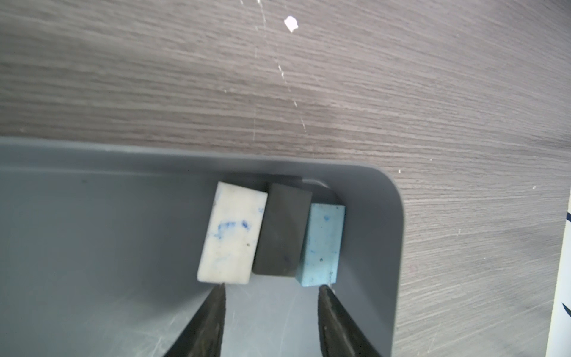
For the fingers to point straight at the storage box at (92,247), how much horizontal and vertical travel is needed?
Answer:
It needs 8.1cm left and 2.4cm up.
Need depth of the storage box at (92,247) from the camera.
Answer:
Roughly 8.7cm.
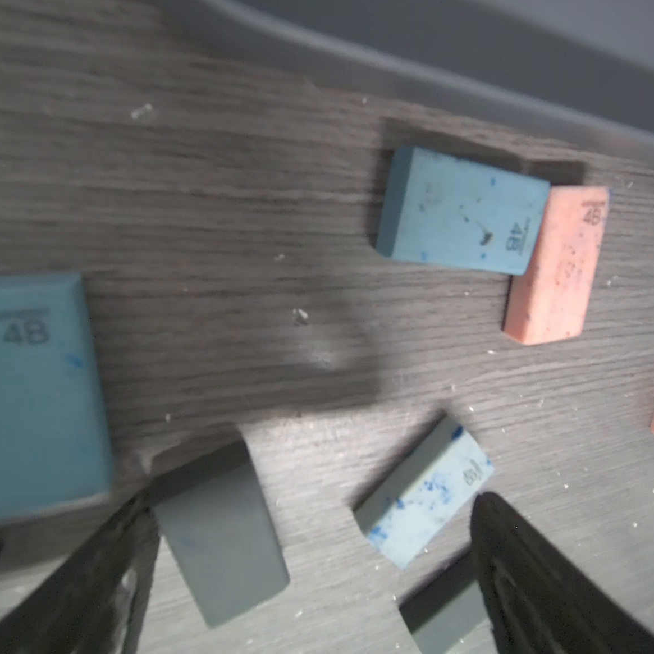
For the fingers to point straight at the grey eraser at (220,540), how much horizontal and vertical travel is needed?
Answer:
It needs 2.2cm left and 0.5cm down.
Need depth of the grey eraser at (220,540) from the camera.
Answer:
Roughly 9.5cm.
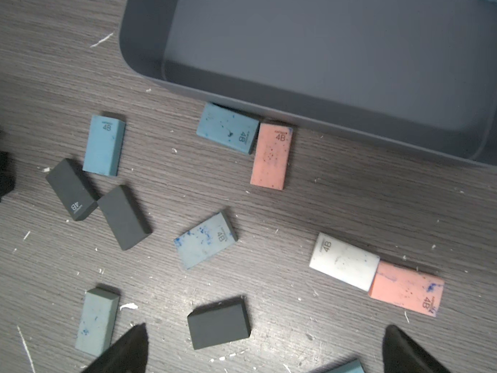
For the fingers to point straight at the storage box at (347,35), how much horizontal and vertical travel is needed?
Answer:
It needs 5.5cm right and 10.8cm up.
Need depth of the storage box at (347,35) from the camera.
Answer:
Roughly 18.3cm.
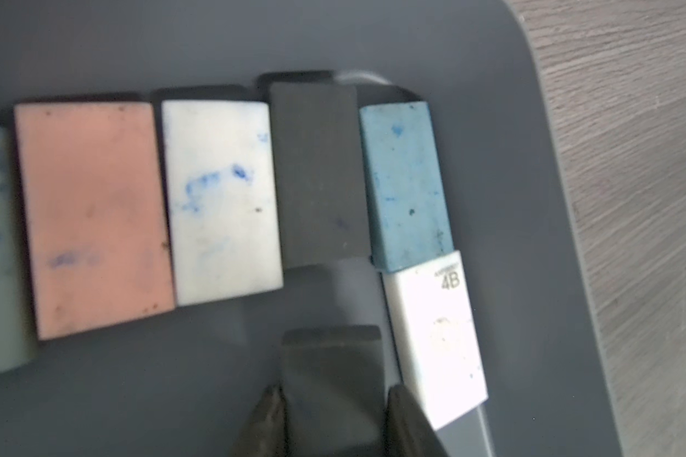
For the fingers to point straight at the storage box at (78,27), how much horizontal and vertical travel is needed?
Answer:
It needs 4.8cm left and 8.4cm up.
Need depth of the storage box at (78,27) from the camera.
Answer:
Roughly 7.0cm.
